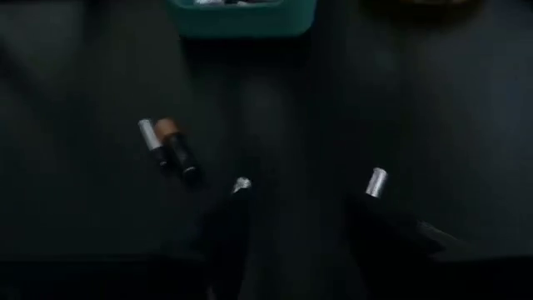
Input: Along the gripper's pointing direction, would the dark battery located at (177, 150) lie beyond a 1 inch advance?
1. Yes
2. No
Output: 1
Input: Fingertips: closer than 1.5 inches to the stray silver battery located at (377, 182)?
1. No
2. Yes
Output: 1
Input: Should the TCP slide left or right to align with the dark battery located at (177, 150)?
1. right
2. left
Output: 2
